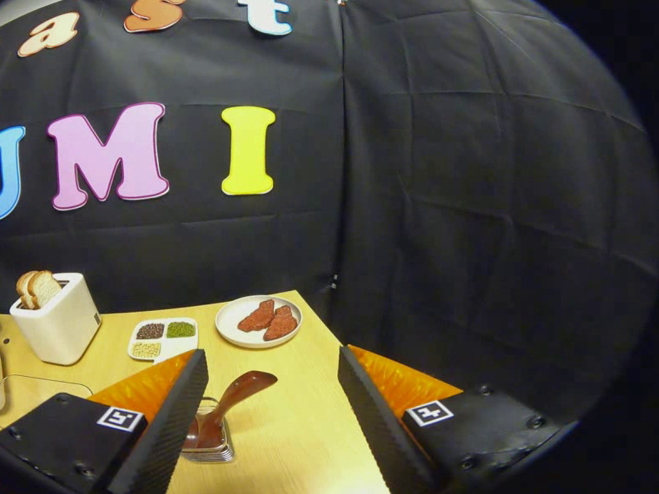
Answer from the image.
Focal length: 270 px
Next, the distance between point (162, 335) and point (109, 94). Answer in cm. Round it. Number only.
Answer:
76
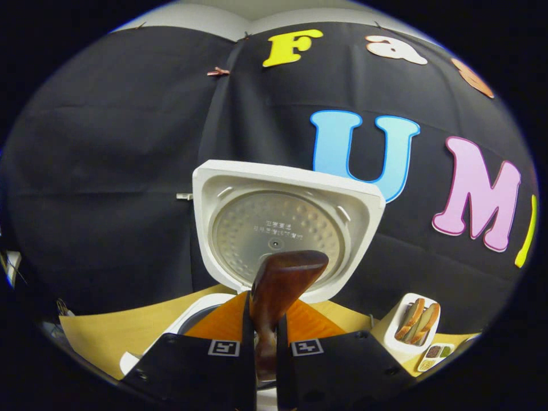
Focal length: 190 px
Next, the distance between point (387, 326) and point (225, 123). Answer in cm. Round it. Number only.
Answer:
96
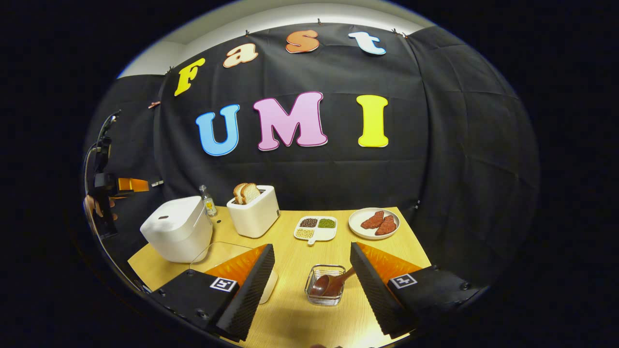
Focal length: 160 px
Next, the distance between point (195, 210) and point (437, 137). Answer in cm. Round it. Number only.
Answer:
118
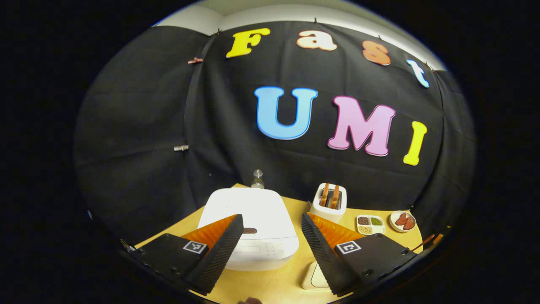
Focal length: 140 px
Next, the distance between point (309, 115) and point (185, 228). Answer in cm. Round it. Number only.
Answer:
78
